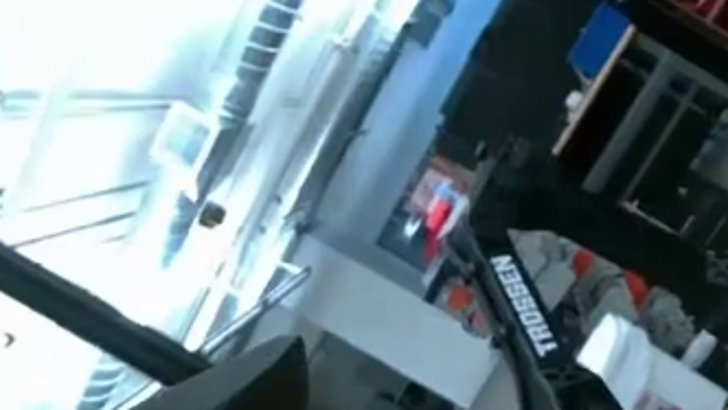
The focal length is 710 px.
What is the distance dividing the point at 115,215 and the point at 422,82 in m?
2.060

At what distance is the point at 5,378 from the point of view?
12.740ft

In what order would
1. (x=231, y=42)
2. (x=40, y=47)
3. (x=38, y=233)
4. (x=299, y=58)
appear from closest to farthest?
(x=40, y=47) → (x=38, y=233) → (x=231, y=42) → (x=299, y=58)

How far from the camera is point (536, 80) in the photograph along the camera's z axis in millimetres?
4439

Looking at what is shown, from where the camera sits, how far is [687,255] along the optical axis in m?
0.622

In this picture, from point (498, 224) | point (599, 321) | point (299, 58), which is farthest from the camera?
point (299, 58)

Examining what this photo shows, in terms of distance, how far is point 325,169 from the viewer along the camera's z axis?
500.4 centimetres

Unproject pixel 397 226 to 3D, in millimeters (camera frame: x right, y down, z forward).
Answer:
(251, 152, 4885)

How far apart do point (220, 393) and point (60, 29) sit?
3.434 meters

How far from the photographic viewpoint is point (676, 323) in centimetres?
279.6

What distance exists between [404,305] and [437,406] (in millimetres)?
759

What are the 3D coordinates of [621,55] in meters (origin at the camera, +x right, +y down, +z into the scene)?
(1.528, -0.890, 4.056)

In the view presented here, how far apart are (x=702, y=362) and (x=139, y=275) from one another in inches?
127.04

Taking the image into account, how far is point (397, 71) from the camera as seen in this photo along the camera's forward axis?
4.874m

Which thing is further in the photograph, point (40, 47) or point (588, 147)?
point (588, 147)

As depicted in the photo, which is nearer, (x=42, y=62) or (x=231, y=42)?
(x=42, y=62)

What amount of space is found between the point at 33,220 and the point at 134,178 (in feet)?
2.208

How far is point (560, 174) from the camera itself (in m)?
0.634

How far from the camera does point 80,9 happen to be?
324.2cm

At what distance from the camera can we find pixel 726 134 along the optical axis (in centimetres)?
423.4

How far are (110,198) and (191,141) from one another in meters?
0.532

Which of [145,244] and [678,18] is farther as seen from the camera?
[145,244]

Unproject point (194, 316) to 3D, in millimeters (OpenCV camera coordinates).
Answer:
(-1077, 738, 4878)
